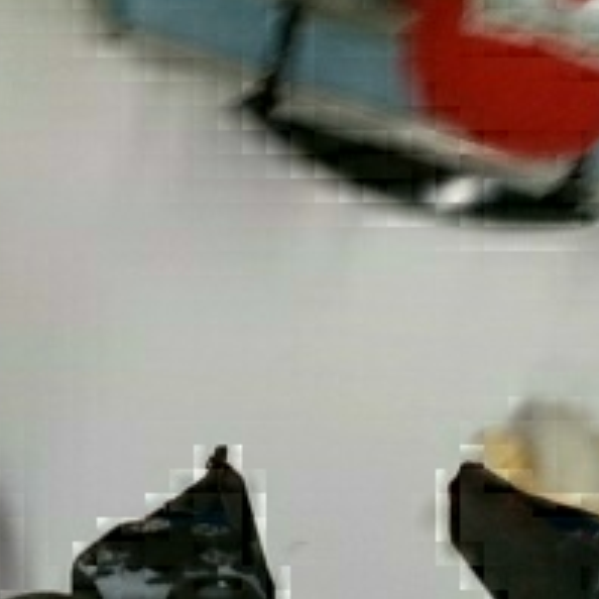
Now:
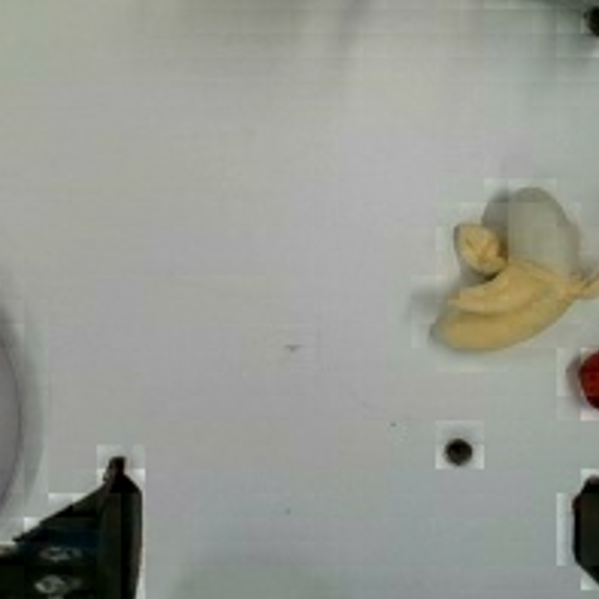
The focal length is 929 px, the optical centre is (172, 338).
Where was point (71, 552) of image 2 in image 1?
on the gripper
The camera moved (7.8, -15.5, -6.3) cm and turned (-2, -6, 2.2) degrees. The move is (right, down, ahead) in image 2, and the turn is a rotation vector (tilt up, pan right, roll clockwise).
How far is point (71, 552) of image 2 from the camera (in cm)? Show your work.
Same point in image 1: it moves with the camera, so can't triangulate
Depth ≈ 12.5 cm
